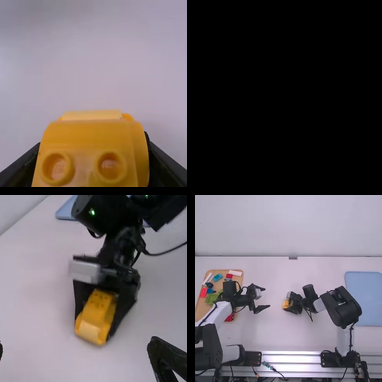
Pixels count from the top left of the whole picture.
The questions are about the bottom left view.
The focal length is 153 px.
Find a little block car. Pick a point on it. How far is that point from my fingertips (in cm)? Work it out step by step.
Where the fingertips would meet: pixel (73, 345), depth ≈ 9.5 cm
Little block car: pixel (99, 308), depth ≈ 23.7 cm
Ahead = object depth − fingertip depth = 23.7 − 9.5 = 14.2 cm
Right of the fingertips ≈ 4.1 cm
Down from the fingertips ≈ -0.6 cm
Distance = √(ahead² + right² + down²) = √(14.2² + 4.1² + (-0.6)²) = 14.8 cm
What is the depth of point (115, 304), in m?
0.244
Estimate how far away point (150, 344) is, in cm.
9.2
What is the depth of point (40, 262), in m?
0.411
